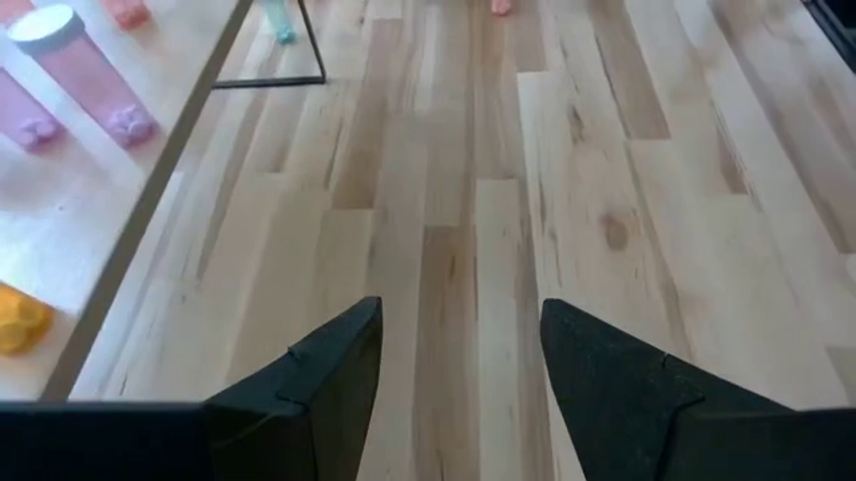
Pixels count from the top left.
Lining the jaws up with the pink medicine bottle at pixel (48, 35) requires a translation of 0.17 meters to the left and 0.08 meters up.
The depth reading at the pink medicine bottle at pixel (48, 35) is 0.18 meters.
